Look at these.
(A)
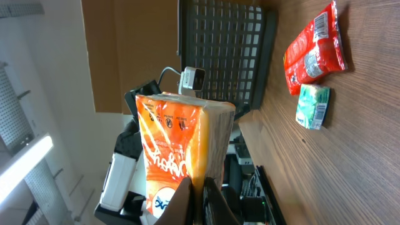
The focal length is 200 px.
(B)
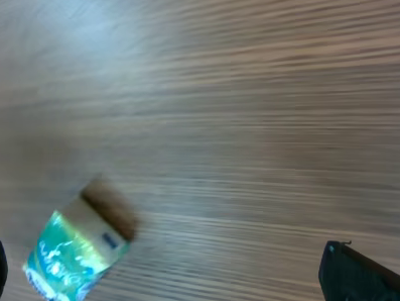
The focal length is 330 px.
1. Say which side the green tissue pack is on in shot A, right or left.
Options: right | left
right
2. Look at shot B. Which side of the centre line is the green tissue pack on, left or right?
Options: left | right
left
